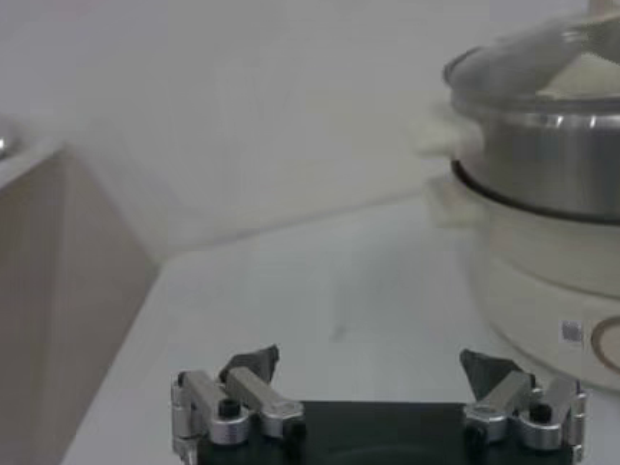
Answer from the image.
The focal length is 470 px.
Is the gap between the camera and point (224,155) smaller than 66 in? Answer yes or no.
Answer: Yes.
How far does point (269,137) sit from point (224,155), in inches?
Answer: 2.7 in.
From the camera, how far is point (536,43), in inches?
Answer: 16.3 in.
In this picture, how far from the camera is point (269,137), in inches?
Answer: 26.3 in.
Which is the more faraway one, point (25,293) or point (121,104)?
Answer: Point (25,293).
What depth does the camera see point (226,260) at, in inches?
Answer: 26.4 in.
